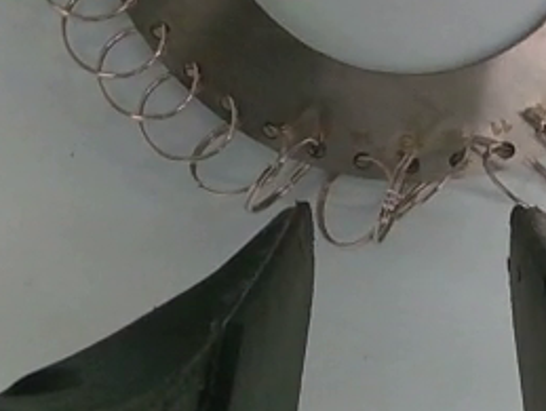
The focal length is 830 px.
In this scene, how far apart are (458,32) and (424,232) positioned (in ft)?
0.17

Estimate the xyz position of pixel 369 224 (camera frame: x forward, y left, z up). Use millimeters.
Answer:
(205, -24, -5)

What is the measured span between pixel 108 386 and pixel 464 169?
0.13 m

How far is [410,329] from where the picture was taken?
0.21 m

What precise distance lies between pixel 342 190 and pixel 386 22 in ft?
0.14

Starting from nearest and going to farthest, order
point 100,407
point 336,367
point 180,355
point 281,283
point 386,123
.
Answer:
1. point 100,407
2. point 180,355
3. point 281,283
4. point 386,123
5. point 336,367

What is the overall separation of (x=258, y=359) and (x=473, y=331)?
0.404 feet

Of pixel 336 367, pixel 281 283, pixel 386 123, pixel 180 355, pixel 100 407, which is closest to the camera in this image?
pixel 100 407

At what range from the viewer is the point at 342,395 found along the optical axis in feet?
0.75

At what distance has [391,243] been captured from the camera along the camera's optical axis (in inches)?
8.10

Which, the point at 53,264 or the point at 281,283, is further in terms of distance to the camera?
the point at 53,264

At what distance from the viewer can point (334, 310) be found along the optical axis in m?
0.22

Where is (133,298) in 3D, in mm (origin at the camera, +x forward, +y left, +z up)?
(228, 35, -24)

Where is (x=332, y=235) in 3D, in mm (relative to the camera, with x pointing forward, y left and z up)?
(208, -15, -7)

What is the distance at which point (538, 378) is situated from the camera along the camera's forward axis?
0.11 metres

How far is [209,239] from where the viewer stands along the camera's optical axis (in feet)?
0.71

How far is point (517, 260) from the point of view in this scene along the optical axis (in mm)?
140

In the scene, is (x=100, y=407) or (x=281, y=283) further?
(x=281, y=283)

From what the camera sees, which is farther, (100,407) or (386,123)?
(386,123)

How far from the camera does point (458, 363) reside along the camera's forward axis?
0.711 feet

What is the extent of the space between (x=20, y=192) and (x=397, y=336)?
10.3cm

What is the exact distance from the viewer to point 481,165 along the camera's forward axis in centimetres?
19.2

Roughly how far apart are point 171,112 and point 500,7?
82 mm
